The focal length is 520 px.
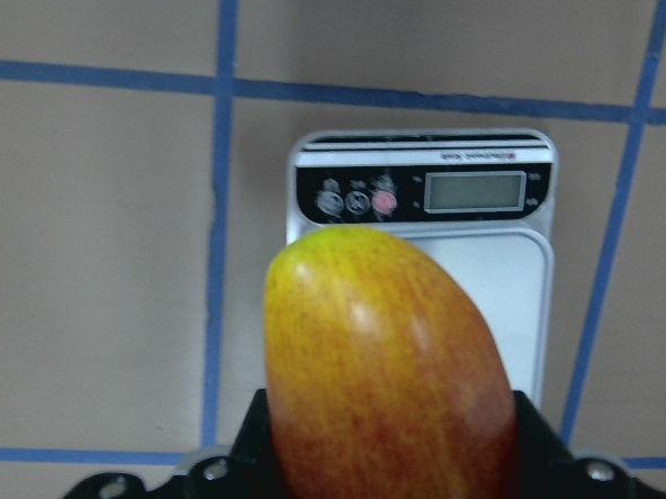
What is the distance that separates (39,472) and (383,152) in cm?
28.9

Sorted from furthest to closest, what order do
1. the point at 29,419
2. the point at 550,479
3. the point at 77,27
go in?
the point at 29,419 > the point at 77,27 > the point at 550,479

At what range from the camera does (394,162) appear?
0.275 m

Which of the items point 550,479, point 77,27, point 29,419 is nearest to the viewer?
point 550,479

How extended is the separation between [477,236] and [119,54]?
209mm

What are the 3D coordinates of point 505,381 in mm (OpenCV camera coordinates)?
(44, 33, 132)

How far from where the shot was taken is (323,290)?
12.4cm

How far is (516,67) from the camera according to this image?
0.949ft

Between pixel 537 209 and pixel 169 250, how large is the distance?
8.19 inches

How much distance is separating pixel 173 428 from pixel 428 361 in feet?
0.851

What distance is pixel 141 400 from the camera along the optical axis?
0.321 metres

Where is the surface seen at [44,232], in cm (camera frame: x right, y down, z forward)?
(-16.0, -1.0, 29.1)

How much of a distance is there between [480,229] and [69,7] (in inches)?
9.45

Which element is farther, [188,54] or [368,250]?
[188,54]

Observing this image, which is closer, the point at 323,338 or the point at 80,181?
the point at 323,338

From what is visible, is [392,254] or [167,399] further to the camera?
[167,399]

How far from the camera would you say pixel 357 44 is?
10.99 inches

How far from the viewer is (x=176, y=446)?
0.331m

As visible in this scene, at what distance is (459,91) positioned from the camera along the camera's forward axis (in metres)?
0.289

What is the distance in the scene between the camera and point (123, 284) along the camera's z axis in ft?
0.991

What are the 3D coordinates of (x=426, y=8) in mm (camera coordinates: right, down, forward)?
(50, -129, 278)

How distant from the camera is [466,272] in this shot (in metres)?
0.279
